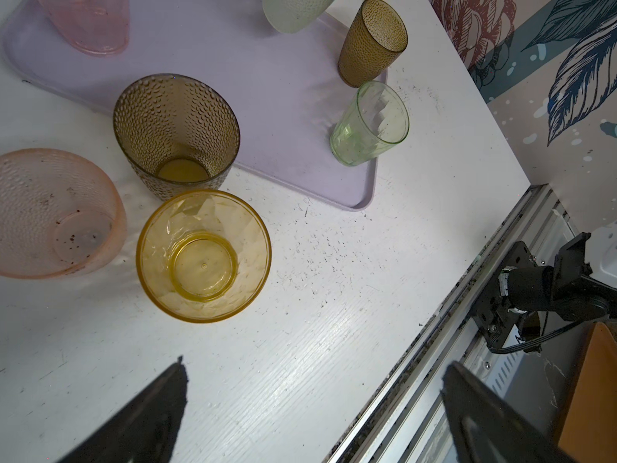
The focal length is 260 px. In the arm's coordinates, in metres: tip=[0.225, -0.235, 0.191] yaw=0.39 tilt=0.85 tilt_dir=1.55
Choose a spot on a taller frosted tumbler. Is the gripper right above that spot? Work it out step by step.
Taller frosted tumbler: at (286, 23)
Going straight down, the gripper lands at: (232, 335)
Error right in the picture ≈ 0.020 m
Error up in the picture ≈ 0.306 m
Picture right, in the arm's axes = (cos(yaw), sin(yaw)) = (cos(0.39), sin(0.39)) = (0.925, 0.380)
Picture up, in the arm's axes = (-sin(yaw), cos(yaw)) = (-0.380, 0.925)
Move = error right × picture right + error up × picture up = 0.020 × (0.925, 0.380) + 0.306 × (-0.380, 0.925) = (-0.098, 0.291) m
Target = tip + move = (0.225, -0.235) + (-0.098, 0.291) = (0.127, 0.056) m
Length of the move = √((-0.098)² + 0.291²) = 0.307 m
Lined up (within 0.02 m)? 0.307 ≥ 0.02, so no
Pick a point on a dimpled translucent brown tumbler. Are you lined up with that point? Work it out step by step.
Dimpled translucent brown tumbler: at (371, 45)
Going straight down, the gripper lands at: (232, 335)
Error right in the picture ≈ 0.123 m
Error up in the picture ≈ 0.310 m
Picture right, in the arm's axes = (cos(yaw), sin(yaw)) = (cos(0.39), sin(0.39)) = (0.925, 0.380)
Picture up, in the arm's axes = (-sin(yaw), cos(yaw)) = (-0.380, 0.925)
Move = error right × picture right + error up × picture up = 0.123 × (0.925, 0.380) + 0.310 × (-0.380, 0.925) = (-0.004, 0.333) m
Target = tip + move = (0.225, -0.235) + (-0.004, 0.333) = (0.221, 0.098) m
Length of the move = √((-0.004)² + 0.333²) = 0.333 m
Lined up (within 0.02 m)? 0.333 ≥ 0.02, so no
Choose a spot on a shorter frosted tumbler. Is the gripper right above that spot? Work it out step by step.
Shorter frosted tumbler: at (363, 139)
Going straight down, the gripper lands at: (232, 335)
Error right in the picture ≈ 0.112 m
Error up in the picture ≈ 0.192 m
Picture right, in the arm's axes = (cos(yaw), sin(yaw)) = (cos(0.39), sin(0.39)) = (0.925, 0.380)
Picture up, in the arm's axes = (-sin(yaw), cos(yaw)) = (-0.380, 0.925)
Move = error right × picture right + error up × picture up = 0.112 × (0.925, 0.380) + 0.192 × (-0.380, 0.925) = (0.031, 0.220) m
Target = tip + move = (0.225, -0.235) + (0.031, 0.220) = (0.256, -0.015) m
Length of the move = √(0.031² + 0.220²) = 0.222 m
Lined up (within 0.02 m)? 0.222 ≥ 0.02, so no
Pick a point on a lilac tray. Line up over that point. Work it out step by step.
Lilac tray: at (214, 41)
Going straight down, the gripper lands at: (232, 335)
Error right in the picture ≈ -0.051 m
Error up in the picture ≈ 0.308 m
Picture right, in the arm's axes = (cos(yaw), sin(yaw)) = (cos(0.39), sin(0.39)) = (0.925, 0.380)
Picture up, in the arm's axes = (-sin(yaw), cos(yaw)) = (-0.380, 0.925)
Move = error right × picture right + error up × picture up = -0.051 × (0.925, 0.380) + 0.308 × (-0.380, 0.925) = (-0.164, 0.266) m
Target = tip + move = (0.225, -0.235) + (-0.164, 0.266) = (0.061, 0.031) m
Length of the move = √((-0.164)² + 0.266²) = 0.312 m
Lined up already (within 0.02 m)? 0.312 ≥ 0.02, so no
